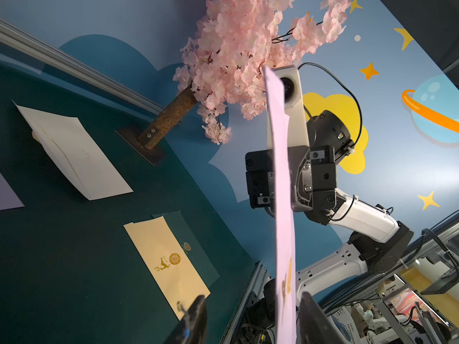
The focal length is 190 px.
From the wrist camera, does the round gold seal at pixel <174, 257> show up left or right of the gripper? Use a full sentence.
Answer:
In the photo, the round gold seal at pixel <174, 257> is found to the left of the gripper.
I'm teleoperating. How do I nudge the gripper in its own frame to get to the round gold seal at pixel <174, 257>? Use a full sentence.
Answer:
The hand-frame displacement from the fingertips to the round gold seal at pixel <174, 257> is 7.2 inches left, 9.8 inches down and 10.6 inches forward.
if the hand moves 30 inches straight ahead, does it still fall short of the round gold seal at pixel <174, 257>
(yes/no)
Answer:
no
